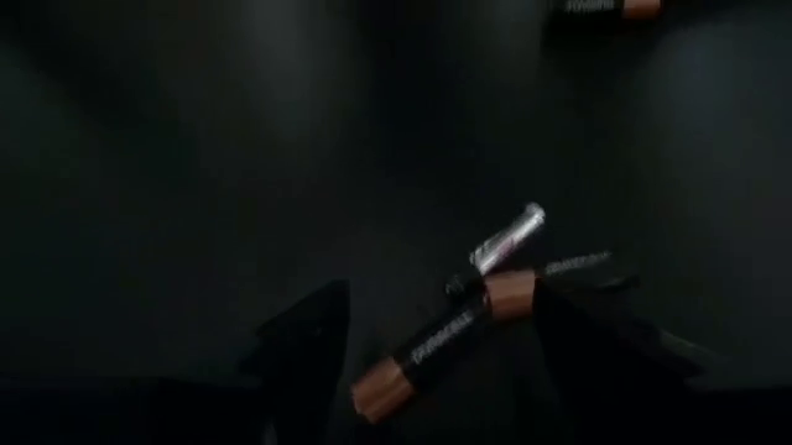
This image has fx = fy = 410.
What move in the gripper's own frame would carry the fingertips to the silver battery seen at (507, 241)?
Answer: right 0.027 metres, up 0.000 metres and forward 0.036 metres
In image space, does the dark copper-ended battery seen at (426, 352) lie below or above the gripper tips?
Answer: below
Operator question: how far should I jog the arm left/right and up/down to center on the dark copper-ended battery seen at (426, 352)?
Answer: left 0.003 metres and down 0.024 metres
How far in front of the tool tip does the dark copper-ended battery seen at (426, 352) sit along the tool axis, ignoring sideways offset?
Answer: about 0.005 metres
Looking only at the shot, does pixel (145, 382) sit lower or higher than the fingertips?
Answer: lower
